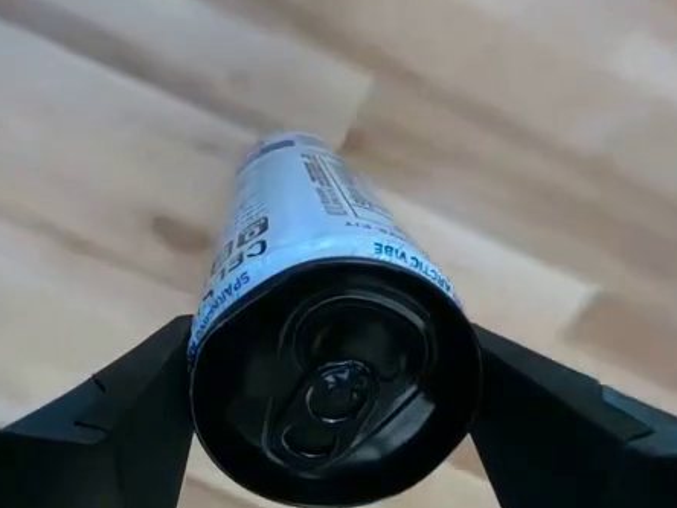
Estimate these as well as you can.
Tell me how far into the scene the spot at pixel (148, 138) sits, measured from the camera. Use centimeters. About 23.7cm.
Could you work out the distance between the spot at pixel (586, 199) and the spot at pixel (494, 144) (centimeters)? About 5.1cm.
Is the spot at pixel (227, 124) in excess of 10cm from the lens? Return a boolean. True
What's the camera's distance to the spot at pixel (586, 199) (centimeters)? About 24.1cm.
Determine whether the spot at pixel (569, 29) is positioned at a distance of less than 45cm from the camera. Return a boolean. True
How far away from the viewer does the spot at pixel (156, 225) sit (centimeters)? About 25.3cm.
